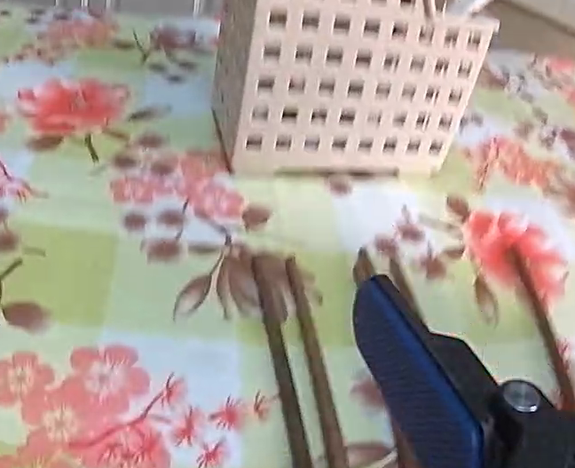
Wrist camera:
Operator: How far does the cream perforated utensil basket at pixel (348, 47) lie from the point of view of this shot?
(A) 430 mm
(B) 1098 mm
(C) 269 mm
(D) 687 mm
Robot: C
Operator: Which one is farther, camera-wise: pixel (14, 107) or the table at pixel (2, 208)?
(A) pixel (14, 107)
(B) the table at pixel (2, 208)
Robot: A
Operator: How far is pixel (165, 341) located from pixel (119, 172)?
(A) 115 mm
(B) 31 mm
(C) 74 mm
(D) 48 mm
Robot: A
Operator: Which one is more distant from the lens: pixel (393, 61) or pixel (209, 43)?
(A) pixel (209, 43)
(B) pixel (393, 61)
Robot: A
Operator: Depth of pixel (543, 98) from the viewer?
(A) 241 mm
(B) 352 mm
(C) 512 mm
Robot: C
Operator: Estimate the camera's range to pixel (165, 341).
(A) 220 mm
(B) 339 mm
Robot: A
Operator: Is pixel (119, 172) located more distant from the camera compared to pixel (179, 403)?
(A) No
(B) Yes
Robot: B
